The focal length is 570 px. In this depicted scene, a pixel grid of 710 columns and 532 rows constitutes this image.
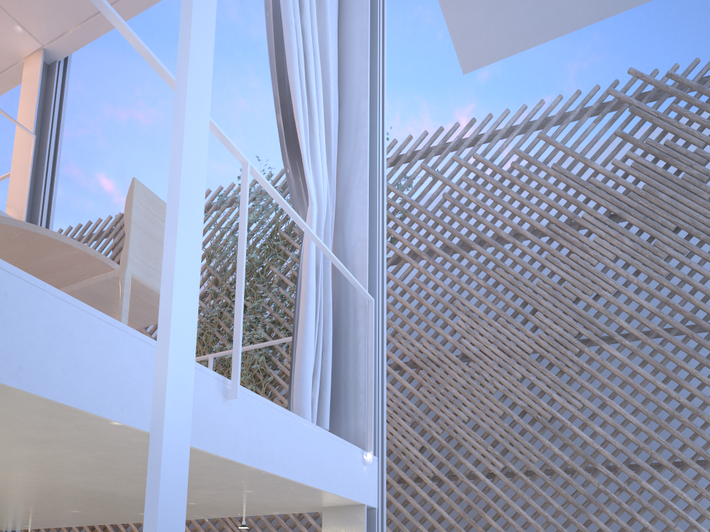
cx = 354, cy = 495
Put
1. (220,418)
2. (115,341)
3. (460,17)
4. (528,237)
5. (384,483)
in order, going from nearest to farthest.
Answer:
(115,341), (220,418), (384,483), (460,17), (528,237)

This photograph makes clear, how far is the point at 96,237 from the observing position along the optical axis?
4.96m

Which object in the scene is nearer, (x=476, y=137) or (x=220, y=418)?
(x=220, y=418)

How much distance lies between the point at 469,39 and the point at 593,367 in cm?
231

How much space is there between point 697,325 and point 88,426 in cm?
338

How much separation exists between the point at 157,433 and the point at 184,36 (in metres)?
0.20

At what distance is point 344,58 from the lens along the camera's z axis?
203 cm

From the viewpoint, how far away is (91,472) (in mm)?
1289

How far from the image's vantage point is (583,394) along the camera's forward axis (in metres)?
4.39

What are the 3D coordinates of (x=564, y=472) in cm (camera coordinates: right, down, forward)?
(123, -14, 336)

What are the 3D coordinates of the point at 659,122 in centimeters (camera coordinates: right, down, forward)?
(181, -222, 339)

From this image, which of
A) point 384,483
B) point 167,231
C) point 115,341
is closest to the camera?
point 167,231

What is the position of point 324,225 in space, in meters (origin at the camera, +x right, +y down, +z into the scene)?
(-0.10, -0.88, 1.85)

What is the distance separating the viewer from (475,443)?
345cm

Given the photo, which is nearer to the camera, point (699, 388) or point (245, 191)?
point (245, 191)

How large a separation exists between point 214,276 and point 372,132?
8.56 ft

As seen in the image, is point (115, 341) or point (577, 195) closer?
point (115, 341)

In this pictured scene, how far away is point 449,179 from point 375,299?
2534 mm

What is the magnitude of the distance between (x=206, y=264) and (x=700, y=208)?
337 cm

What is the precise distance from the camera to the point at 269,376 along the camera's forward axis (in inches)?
160

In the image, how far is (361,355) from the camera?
71.1 inches

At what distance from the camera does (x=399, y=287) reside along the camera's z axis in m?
5.26

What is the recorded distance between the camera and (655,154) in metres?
3.37
